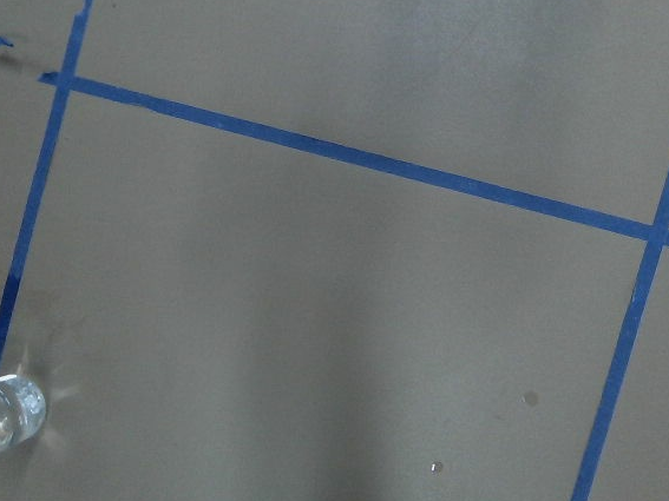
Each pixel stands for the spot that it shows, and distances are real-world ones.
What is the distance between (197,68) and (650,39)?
0.291 metres

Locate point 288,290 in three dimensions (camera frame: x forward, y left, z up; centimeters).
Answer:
(36.3, 3.0, -2.7)

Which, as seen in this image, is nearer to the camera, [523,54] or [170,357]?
[523,54]

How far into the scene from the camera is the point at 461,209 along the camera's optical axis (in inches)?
13.76

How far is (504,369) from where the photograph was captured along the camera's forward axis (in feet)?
1.149

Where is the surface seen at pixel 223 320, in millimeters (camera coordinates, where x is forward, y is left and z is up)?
(368, 74, -47)

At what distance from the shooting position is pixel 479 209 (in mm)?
348

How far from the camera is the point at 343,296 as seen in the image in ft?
1.179

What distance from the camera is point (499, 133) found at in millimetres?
345

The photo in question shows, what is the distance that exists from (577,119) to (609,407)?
0.184 meters

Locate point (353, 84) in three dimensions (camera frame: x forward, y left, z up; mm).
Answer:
(354, -12, 109)

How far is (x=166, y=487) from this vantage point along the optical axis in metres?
0.377

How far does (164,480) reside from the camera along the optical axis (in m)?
0.377

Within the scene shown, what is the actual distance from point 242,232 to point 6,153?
17.5 cm

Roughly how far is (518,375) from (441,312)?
0.063 metres

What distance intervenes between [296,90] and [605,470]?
31.6cm

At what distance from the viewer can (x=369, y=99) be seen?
0.353 metres

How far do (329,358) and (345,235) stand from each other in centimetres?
8.2

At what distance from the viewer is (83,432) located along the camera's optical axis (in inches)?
15.03

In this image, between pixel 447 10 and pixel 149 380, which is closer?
pixel 447 10

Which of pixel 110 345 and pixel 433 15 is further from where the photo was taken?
pixel 110 345
